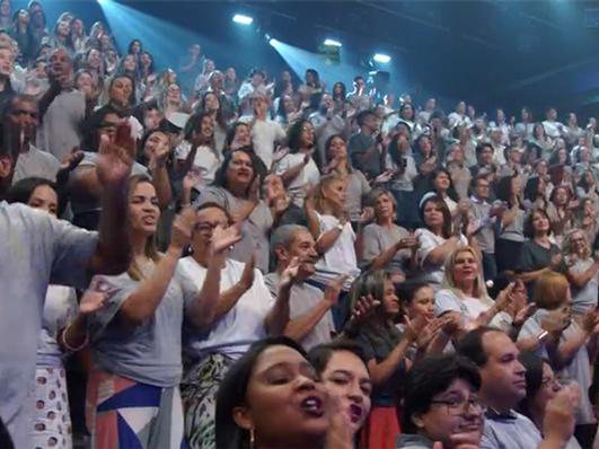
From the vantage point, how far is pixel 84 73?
6.26 metres

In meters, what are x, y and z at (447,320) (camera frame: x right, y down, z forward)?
(0.65, 0.42, 4.22)

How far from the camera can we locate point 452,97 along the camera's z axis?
20115 millimetres

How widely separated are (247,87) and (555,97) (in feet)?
34.2

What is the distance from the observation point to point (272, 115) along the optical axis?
10.3 meters

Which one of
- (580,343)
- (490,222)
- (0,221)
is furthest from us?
(490,222)

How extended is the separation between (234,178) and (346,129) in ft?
14.0

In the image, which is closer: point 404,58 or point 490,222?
point 490,222

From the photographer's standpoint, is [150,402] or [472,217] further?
[472,217]

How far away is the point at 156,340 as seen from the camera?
3.13 meters

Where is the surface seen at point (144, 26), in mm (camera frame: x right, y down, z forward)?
(-2531, -3243, 15762)

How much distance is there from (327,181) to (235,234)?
110 inches

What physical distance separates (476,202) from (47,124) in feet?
12.8

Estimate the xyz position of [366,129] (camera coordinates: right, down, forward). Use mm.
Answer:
(637, -912, 9234)

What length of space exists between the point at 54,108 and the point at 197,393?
272 centimetres

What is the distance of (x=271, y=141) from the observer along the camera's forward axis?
794 centimetres

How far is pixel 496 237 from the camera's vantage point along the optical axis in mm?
7604

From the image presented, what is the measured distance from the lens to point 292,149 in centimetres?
727

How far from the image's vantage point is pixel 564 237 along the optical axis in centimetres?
745

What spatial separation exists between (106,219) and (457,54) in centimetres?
1823

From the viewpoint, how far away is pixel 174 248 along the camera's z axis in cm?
307

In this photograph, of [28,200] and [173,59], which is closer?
[28,200]

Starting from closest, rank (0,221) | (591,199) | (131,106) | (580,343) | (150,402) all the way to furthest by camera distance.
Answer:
(0,221) < (150,402) < (580,343) < (131,106) < (591,199)
